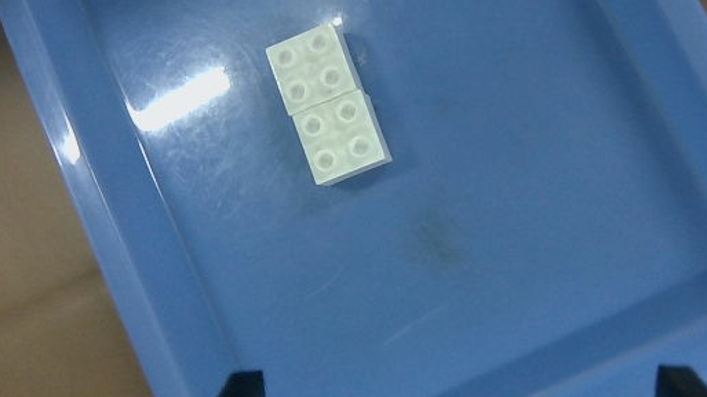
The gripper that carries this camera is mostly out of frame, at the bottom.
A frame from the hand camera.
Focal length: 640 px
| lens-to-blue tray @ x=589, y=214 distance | 10.7 in |
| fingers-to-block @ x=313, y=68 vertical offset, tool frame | 3.2 in up |
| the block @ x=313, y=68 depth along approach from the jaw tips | 4.9 in |
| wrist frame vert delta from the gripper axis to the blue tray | 0.7 in up |
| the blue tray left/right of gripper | right |
